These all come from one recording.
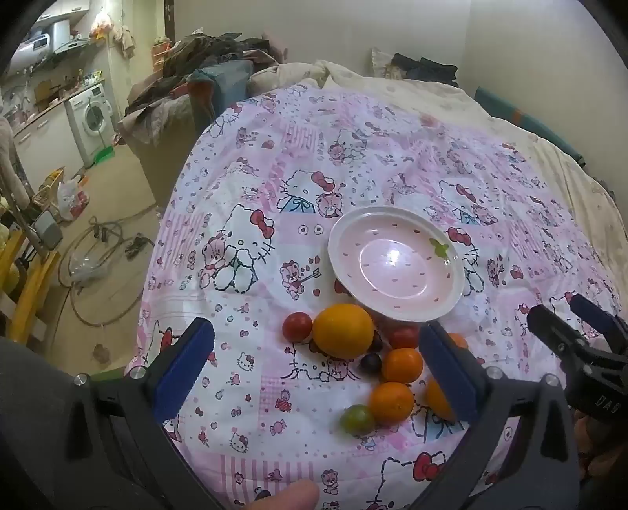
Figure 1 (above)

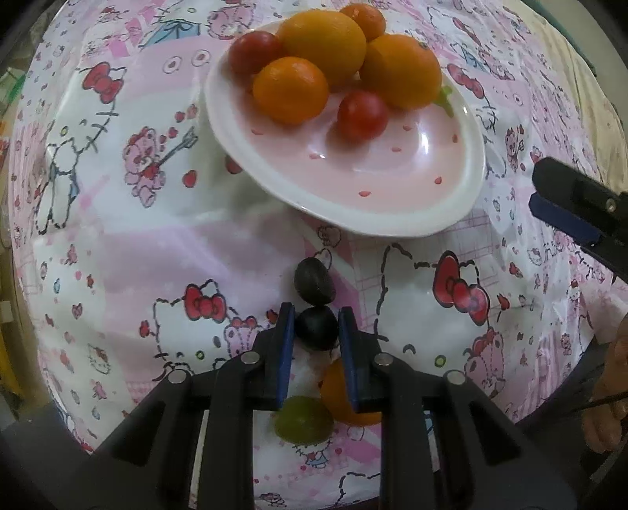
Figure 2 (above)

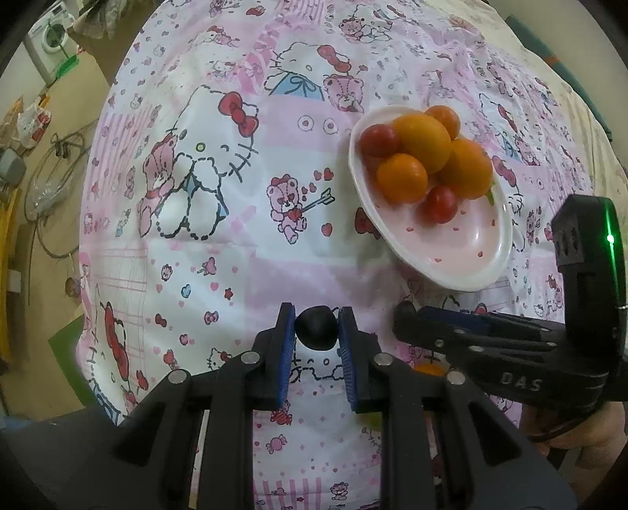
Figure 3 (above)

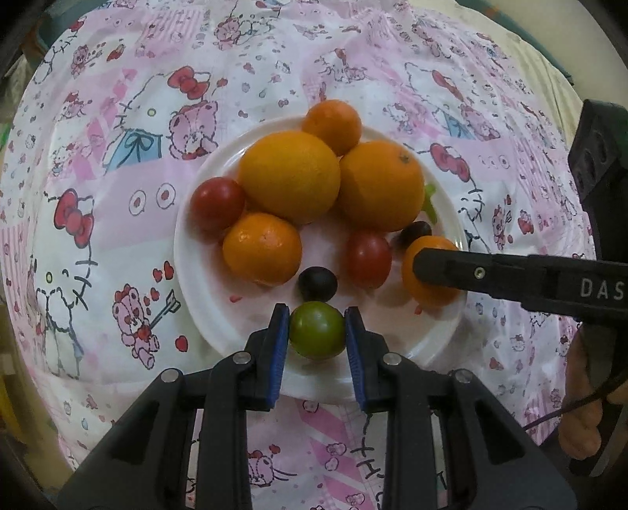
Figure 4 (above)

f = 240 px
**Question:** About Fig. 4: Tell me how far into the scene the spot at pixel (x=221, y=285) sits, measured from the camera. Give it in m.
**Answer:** 0.129 m

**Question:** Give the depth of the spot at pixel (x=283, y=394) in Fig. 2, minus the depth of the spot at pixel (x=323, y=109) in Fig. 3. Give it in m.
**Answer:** -0.126 m

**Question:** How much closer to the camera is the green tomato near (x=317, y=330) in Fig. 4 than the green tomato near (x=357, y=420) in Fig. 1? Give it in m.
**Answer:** 0.063 m

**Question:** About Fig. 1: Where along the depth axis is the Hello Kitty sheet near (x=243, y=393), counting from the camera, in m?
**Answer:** 0.190 m

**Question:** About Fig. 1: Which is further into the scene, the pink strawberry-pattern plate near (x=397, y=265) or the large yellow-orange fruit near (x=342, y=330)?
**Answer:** The pink strawberry-pattern plate

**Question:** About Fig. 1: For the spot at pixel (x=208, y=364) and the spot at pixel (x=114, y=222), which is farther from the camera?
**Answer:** The spot at pixel (x=114, y=222)

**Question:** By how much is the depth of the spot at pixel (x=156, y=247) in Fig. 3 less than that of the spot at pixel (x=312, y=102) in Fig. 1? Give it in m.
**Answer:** 0.516 m

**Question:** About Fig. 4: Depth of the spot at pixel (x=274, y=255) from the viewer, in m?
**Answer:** 0.118 m

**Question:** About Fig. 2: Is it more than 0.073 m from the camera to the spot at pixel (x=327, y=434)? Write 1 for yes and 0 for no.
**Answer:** 1

